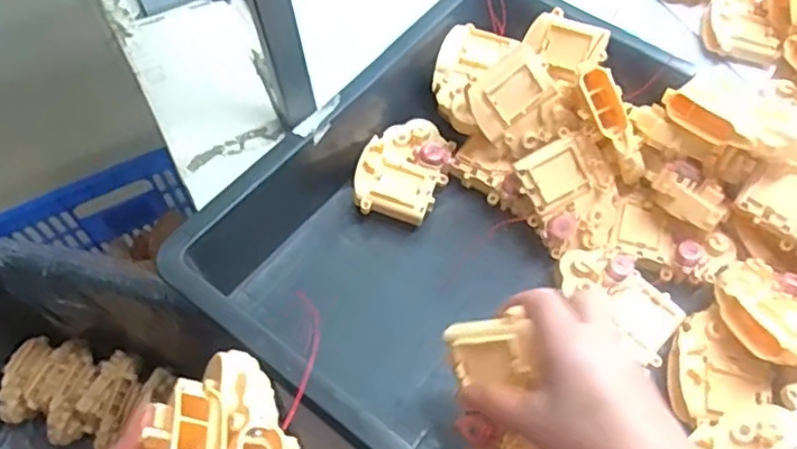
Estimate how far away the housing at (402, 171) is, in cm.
58.2
